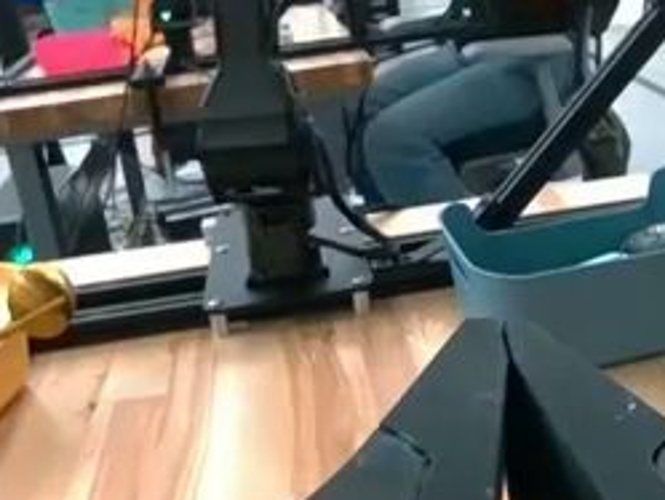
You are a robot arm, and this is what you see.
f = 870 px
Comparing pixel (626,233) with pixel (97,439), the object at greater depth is pixel (626,233).
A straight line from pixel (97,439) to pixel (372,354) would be 18.2 cm long.
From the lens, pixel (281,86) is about 61.7 cm away.
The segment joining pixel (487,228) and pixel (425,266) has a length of 5.7 cm.
